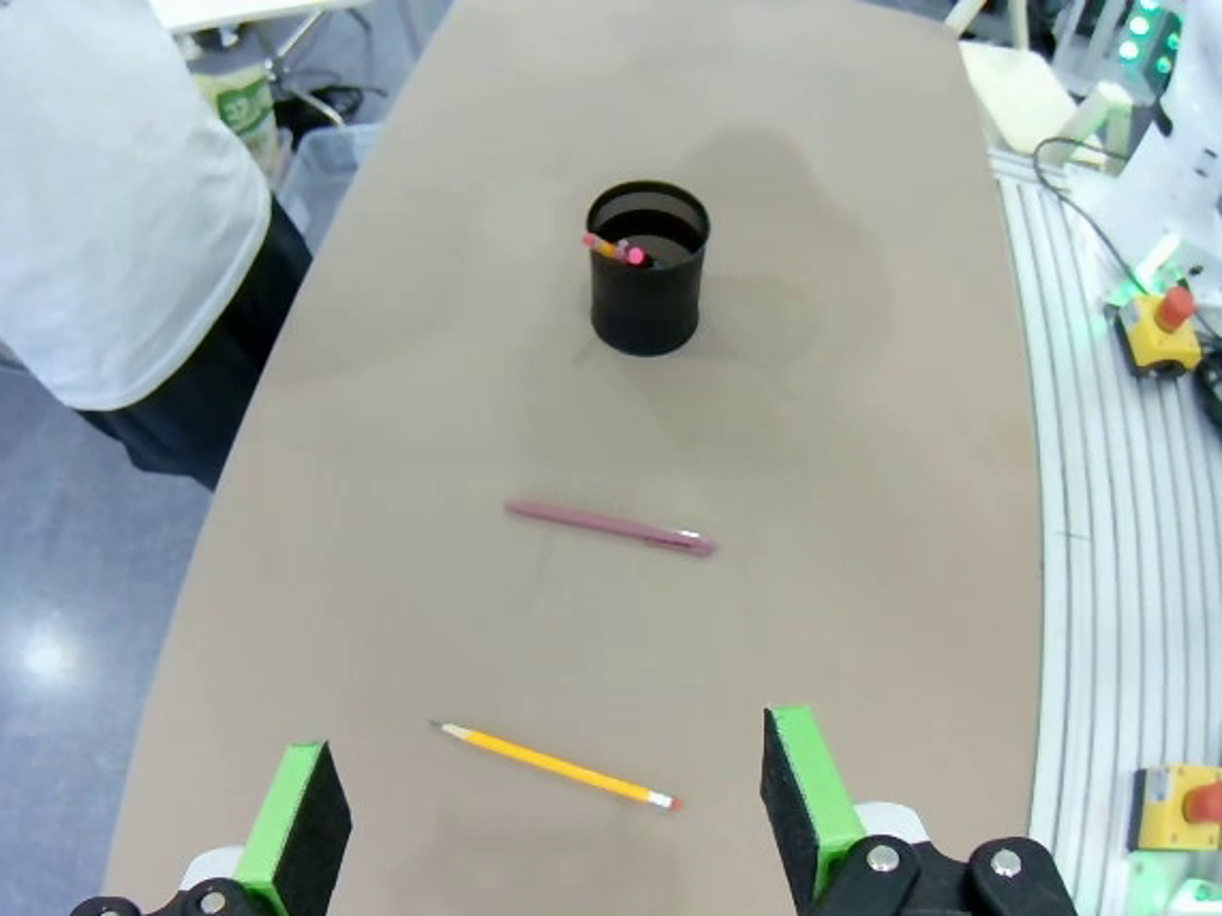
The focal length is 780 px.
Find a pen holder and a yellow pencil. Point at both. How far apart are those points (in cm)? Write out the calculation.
Pen holder: pixel (645, 311), depth ~ 51.3 cm
Yellow pencil: pixel (474, 737), depth ~ 46.6 cm
Gap in the image plane ~ 29.9 cm
Depth gap = 51.3 - 46.6 = 4.7 cm
Distance = sqrt(gap in the image plane**2 + depth gap**2) = sqrt(29.9**2 + 4.7**2) = 30.3 cm
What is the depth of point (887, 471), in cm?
51.1
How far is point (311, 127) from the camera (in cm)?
194.0
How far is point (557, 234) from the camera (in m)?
0.61
